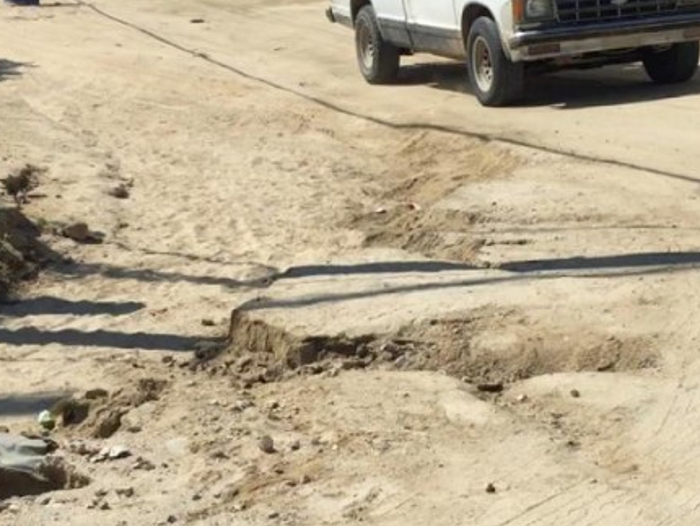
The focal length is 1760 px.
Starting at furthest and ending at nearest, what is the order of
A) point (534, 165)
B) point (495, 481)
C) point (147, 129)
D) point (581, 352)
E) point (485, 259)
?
point (147, 129), point (534, 165), point (485, 259), point (581, 352), point (495, 481)

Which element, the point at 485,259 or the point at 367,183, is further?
the point at 367,183

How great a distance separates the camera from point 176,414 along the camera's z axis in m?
7.20

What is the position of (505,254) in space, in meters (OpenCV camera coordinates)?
(0.84, -0.04, 9.45)

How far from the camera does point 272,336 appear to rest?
8026 mm

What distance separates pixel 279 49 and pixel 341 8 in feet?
10.2

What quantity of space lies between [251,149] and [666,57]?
13.0 feet

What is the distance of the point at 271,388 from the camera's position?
24.5ft

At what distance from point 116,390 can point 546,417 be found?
2092 millimetres

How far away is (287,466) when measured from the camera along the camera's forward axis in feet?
20.7

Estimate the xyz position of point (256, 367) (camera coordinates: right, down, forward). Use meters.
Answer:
(-0.42, 0.47, 7.88)

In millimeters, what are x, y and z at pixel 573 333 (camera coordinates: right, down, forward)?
(960, 300, 7514)

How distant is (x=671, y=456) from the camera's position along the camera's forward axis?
5.98 meters

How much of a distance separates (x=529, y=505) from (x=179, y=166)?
8.28 metres

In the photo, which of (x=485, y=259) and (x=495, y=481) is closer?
(x=495, y=481)

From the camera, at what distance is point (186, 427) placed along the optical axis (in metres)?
7.00

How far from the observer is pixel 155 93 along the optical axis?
57.1 feet

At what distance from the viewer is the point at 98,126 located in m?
15.5

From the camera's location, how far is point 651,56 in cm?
1561

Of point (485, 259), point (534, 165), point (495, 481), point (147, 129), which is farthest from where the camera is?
point (147, 129)

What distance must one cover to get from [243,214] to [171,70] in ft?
25.6

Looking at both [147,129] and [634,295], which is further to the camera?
[147,129]

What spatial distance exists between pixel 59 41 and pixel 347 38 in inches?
145
